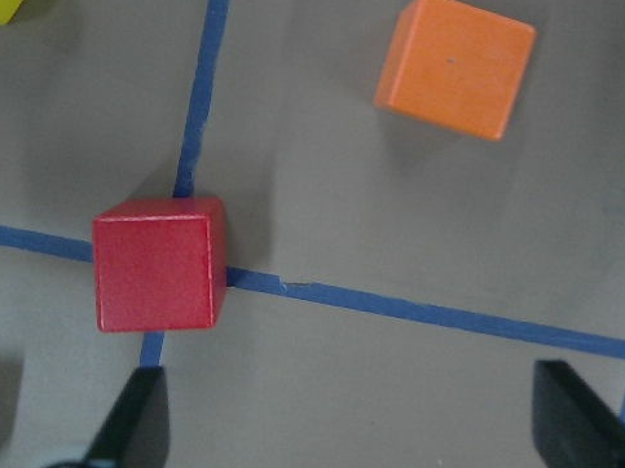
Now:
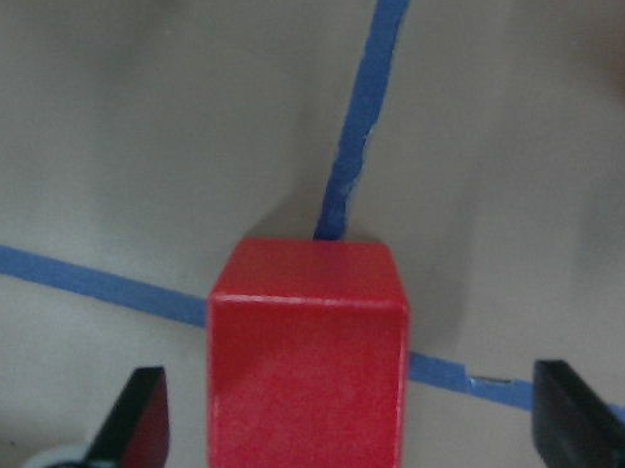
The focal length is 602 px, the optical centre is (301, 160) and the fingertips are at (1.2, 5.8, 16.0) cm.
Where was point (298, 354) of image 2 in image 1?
[148, 252]
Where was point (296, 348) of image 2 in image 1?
[147, 248]
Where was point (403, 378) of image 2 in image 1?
[212, 261]
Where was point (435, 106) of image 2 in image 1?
[242, 107]
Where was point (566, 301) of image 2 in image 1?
[337, 227]
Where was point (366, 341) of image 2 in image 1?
[188, 240]
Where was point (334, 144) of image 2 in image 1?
[181, 135]
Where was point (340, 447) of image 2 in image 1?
[177, 309]
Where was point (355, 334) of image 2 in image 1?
[181, 236]
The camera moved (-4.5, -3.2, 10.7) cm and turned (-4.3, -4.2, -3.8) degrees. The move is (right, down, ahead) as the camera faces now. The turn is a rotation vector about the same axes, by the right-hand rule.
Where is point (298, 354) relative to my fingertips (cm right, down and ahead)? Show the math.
In image 1: (148, 252)
Lens distortion: small
Corrected for the turn = (148, 252) rotated by (4.3, 4.2, 3.8) degrees = (191, 197)
Parallax in y = 197 − 354 = -157 px
Pixels from centre = 197 − 160 = 37 px
Depth = (focal length × move down − pixels from centre × move ahead) / parallax = (602 × (-3.2) − 37 × 10.7) / (-157) = (-1926.4 − 395.9) / (-157) = -2322.3 / (-157) = 14.8 cm
Right of the camera = (x − centre x) × depth / focal length = (298 − 301) × 14.8 / 602 = -0.1 cm
Down from the camera = (y − centre y) × depth / focal length = (354 − 160) × 14.8 / 602 = 4.8 cm
From the fingertips = (right, down, depth) − fingertips = (-0.1, 4.8, 14.8) − (1.2, 5.8, 16.0) = (-1.3, -1.0, -1.2) cm
Between the fingers? maybe
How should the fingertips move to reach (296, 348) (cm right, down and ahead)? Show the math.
In image 1: (147, 248)
Lens distortion: small
Corrected for the turn = (147, 248) rotated by (4.3, 4.2, 3.8) degrees = (190, 193)
Parallax in y = 193 − 348 = -155 px
Pixels from centre = 193 − 160 = 33 px
Depth = (focal length × move down − pixels from centre × move ahead) / parallax = (602 × (-3.2) − 33 × 10.7) / (-155) = (-1926.4 − 353.1) / (-155) = -2279.5 / (-155) = 14.7 cm
Right of the camera = (x − centre x) × depth / focal length = (296 − 301) × 14.7 / 602 = -0.1 cm
Down from the camera = (y − centre y) × depth / focal length = (348 − 160) × 14.7 / 602 = 4.6 cm
From the fingertips = (right, down, depth) − fingertips = (-0.1, 4.6, 14.7) − (1.2, 5.8, 16.0) = (-1.3, -1.2, -1.3) cm
Between the fingers? maybe
